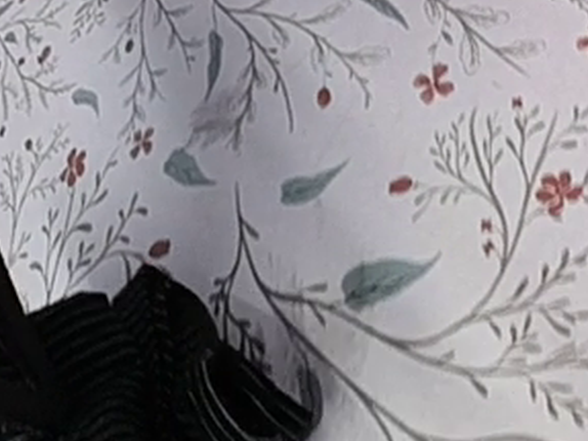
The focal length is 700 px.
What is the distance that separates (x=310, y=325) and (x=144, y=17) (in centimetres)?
19.1

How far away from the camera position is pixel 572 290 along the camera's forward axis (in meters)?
0.172

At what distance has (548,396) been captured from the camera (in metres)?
0.167

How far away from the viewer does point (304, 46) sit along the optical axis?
0.846 ft

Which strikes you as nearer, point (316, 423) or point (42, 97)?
point (316, 423)

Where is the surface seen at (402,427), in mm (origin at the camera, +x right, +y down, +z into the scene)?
(30, 57, 186)

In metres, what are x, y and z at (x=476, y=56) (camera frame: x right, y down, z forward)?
(0.058, -0.052, 0.213)

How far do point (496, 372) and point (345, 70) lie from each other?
0.391ft

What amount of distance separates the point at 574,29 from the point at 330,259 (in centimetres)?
10.5

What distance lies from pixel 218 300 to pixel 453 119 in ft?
0.326

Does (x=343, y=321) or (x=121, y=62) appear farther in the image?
(x=121, y=62)

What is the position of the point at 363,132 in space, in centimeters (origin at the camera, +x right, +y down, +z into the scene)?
(2.3, -2.9, 22.8)

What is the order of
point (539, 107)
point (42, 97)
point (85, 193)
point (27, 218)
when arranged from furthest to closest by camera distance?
point (42, 97)
point (27, 218)
point (85, 193)
point (539, 107)

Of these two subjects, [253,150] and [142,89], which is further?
[142,89]

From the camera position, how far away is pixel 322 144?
0.776 feet

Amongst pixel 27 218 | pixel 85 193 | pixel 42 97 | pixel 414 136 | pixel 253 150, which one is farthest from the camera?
pixel 42 97

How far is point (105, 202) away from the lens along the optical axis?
0.963 feet

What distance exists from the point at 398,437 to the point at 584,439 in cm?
5.2

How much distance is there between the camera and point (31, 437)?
0.667ft

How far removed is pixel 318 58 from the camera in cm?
25.2

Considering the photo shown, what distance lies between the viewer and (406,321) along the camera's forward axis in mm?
197

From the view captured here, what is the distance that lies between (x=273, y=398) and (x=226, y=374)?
0.051ft

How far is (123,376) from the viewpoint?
0.210 meters
